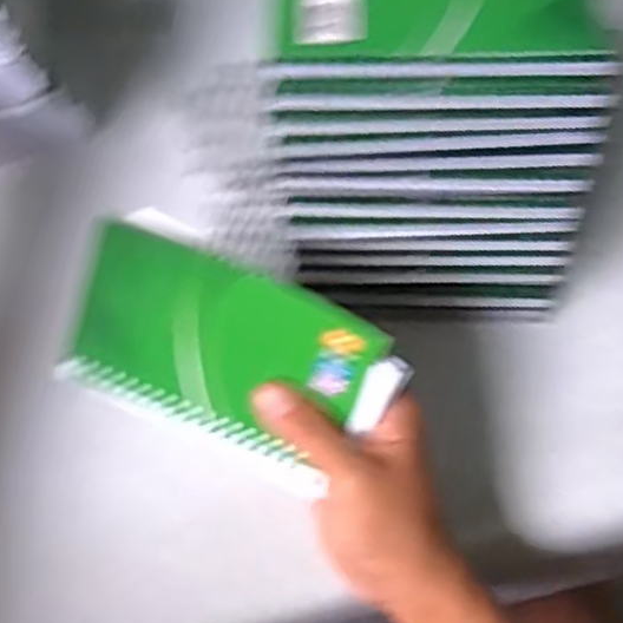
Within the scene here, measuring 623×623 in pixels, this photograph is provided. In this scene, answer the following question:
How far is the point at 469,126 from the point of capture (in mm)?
345

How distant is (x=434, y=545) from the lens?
351 mm

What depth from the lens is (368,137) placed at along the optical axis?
35.5 cm

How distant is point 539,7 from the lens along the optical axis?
337 mm

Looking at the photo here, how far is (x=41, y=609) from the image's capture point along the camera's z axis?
15.77 inches

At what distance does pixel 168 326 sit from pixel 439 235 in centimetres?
13.1

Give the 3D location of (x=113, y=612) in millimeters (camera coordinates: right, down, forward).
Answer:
(-87, 133, 400)

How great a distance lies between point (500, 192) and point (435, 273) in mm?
66

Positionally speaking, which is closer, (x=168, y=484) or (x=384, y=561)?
(x=384, y=561)

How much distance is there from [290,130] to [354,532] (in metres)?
0.16

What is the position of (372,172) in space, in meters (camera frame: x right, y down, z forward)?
(0.026, -0.059, 0.370)

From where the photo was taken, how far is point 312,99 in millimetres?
338

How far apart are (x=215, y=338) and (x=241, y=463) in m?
0.07

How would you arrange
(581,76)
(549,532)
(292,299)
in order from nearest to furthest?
1. (581,76)
2. (292,299)
3. (549,532)

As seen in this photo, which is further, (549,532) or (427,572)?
(549,532)

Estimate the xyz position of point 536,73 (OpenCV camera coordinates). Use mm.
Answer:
(86, -90, 327)

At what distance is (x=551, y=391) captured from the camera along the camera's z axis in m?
0.43

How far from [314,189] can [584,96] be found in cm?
12.0

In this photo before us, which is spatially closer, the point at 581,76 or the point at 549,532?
the point at 581,76

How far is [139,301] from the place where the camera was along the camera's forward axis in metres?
0.38

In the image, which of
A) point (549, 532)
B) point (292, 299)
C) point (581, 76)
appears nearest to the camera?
point (581, 76)

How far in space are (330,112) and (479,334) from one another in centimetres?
16.5

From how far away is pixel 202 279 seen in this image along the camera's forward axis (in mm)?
369
